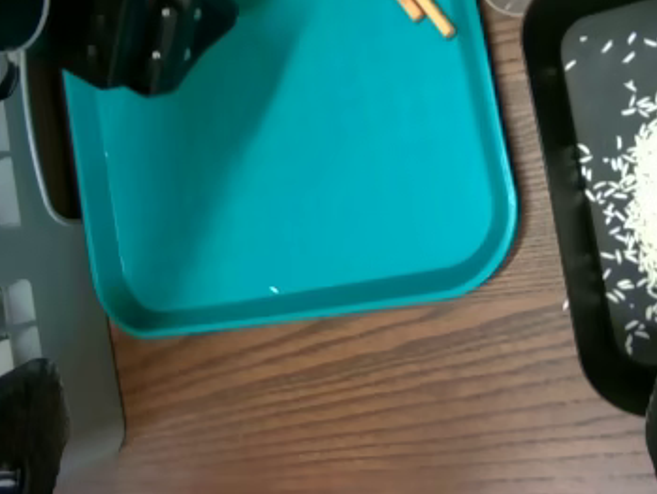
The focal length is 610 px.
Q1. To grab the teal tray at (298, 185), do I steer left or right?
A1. Left

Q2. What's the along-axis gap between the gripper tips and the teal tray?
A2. About 26 centimeters

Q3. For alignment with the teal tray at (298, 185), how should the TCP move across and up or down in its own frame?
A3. Left by 4 centimeters; down by 9 centimeters

